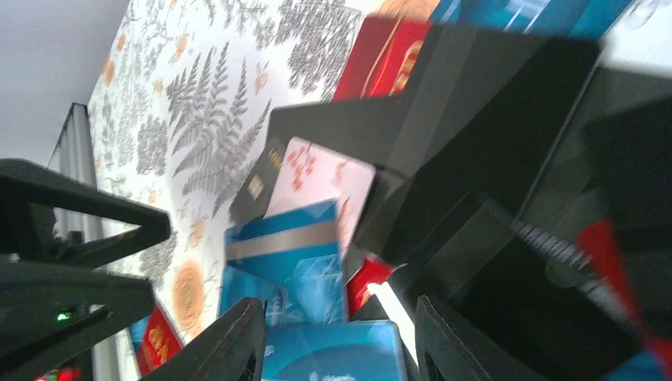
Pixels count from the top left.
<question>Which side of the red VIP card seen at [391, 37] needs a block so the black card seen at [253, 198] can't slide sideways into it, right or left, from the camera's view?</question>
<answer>Left</answer>
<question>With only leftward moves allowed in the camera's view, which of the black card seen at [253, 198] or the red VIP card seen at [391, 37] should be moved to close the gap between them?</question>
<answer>The red VIP card</answer>
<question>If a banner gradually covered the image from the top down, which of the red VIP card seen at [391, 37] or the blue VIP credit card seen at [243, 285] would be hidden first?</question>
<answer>The red VIP card</answer>
